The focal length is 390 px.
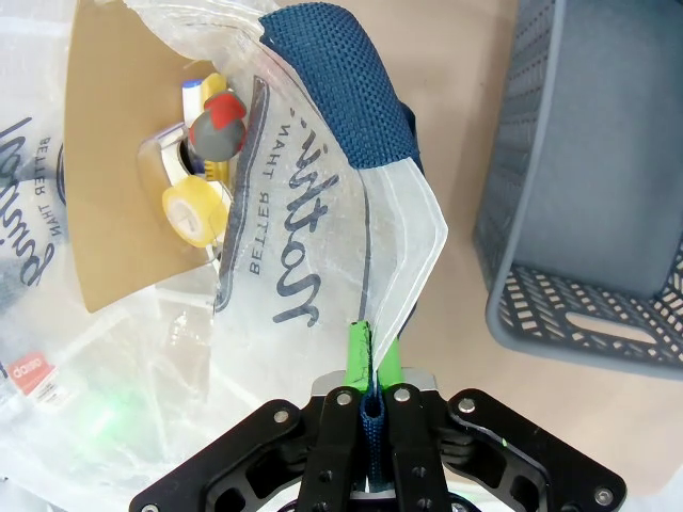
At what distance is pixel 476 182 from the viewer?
0.947ft

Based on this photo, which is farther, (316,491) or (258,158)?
(258,158)

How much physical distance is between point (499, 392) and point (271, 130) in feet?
1.021

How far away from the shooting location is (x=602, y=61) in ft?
0.770

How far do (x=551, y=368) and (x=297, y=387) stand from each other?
27.2cm

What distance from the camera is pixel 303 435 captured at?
9.5 cm

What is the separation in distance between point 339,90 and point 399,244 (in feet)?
0.174

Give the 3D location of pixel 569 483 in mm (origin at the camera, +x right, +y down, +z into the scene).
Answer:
(49, 46, 63)

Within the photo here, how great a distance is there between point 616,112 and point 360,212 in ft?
0.909

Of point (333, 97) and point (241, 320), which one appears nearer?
point (333, 97)

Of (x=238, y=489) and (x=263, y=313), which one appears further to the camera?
(x=263, y=313)

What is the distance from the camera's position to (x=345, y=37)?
4.41 inches

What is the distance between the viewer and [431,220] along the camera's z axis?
0.391 feet

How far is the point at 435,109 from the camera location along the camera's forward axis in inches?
11.01

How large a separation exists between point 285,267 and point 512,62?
0.232 meters

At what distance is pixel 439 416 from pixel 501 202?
164mm

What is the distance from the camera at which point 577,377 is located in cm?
31.1

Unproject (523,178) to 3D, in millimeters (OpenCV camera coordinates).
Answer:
(95, -45, 178)

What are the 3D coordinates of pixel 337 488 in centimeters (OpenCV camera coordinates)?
(0.0, 4.6, 7.2)

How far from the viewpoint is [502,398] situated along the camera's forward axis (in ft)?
1.099

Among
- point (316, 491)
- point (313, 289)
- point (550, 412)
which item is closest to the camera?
point (316, 491)

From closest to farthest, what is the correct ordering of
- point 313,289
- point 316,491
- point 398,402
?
point 316,491, point 398,402, point 313,289

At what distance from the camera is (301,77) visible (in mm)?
118
